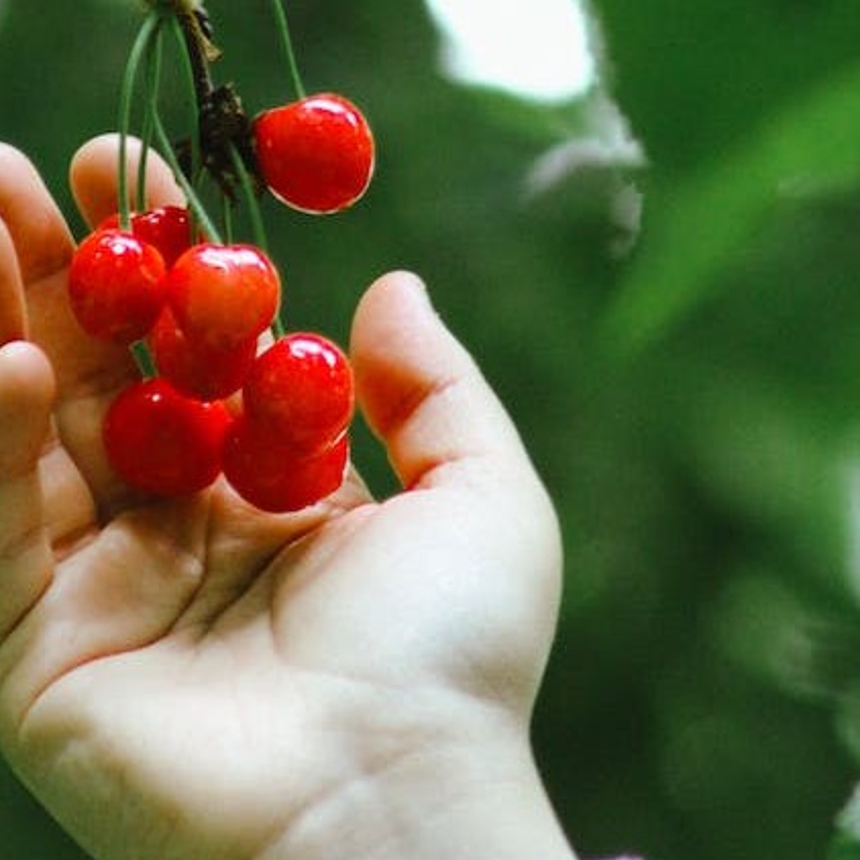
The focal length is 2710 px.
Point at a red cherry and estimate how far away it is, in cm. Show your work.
Pixel: (164, 439)
Edge pixels: (106, 416), (221, 461)
Span in the image = sqrt((221 - 106)**2 + (461 - 416)**2) = 123 px
Physical span ~ 1.7 cm
Depth = focal length * physical span / span in the image = 2710 * 1.7 / 123 = 37.5 cm
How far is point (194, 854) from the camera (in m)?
0.36
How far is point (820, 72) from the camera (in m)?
0.18
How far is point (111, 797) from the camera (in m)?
0.37
